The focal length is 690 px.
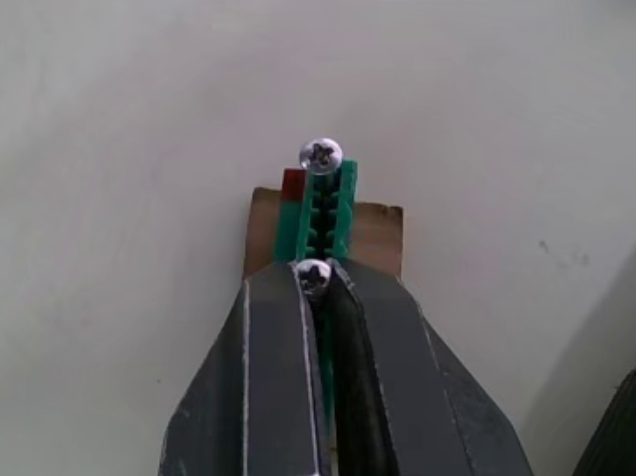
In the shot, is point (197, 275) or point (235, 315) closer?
point (235, 315)

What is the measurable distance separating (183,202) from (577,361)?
0.257 feet

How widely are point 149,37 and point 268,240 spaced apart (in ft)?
0.185

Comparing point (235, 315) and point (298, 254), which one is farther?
point (298, 254)

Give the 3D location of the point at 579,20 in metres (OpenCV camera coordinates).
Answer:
(0.055, -0.046, 0.149)

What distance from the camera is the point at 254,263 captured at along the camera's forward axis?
0.120 meters

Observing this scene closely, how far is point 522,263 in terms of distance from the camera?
13.1 centimetres

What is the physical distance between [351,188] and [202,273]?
3.5 cm

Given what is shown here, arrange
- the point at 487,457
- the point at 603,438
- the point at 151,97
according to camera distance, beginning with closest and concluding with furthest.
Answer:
the point at 487,457 < the point at 603,438 < the point at 151,97

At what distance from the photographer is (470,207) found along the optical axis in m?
0.134

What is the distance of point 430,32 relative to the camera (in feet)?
0.481

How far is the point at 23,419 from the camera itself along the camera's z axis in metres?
0.119

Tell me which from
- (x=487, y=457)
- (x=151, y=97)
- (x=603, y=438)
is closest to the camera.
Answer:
(x=487, y=457)

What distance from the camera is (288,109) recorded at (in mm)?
140

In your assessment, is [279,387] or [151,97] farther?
[151,97]

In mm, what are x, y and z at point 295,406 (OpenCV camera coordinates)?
(-2, 17, 68)

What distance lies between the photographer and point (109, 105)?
14.0 cm

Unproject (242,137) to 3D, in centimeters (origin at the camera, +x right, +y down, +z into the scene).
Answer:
(-1.5, -2.0, 13.8)

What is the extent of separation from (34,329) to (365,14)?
0.306 ft

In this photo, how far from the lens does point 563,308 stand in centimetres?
12.9

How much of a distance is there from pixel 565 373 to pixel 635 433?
2.1 cm

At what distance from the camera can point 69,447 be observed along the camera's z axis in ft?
0.386
